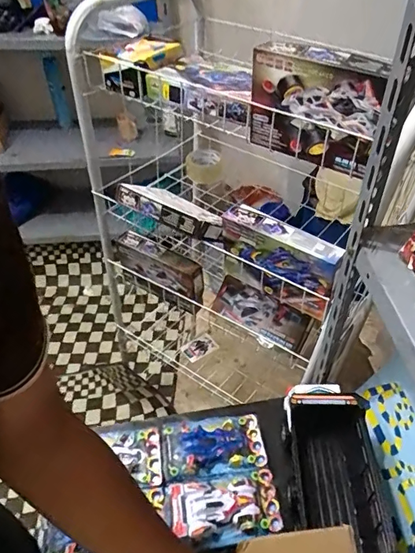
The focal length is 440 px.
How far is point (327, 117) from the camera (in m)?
0.621
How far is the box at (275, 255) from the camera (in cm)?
82.1
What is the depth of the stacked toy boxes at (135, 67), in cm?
85.5
